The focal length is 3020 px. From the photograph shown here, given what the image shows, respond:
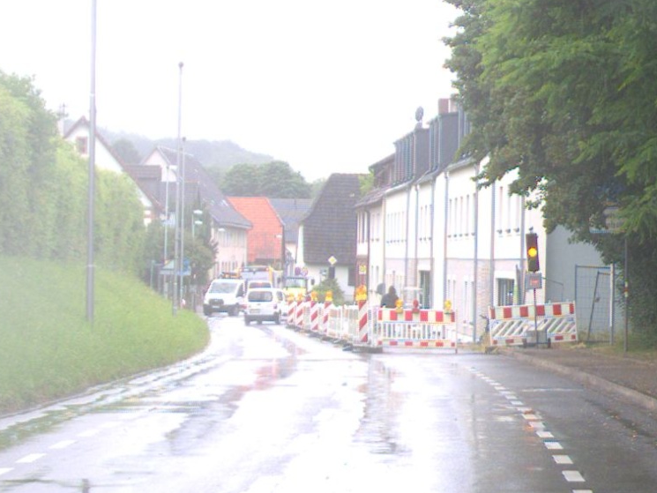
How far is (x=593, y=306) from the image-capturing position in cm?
7258

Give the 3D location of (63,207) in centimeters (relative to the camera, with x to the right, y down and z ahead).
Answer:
(-644, -94, 7402)

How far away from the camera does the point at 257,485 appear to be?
20.3m

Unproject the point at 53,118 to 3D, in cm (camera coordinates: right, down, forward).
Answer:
(-645, -297, 7155)

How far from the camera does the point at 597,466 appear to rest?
22260 mm

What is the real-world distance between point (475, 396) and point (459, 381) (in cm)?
78

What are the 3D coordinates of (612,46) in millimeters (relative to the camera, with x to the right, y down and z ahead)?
(3103, -2180, 32982)

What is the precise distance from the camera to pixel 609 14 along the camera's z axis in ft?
98.2

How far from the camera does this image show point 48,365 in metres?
36.3

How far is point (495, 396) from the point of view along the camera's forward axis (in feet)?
239

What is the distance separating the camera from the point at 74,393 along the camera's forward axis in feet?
121

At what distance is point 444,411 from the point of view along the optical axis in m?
73.9

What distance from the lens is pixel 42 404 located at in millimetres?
33862
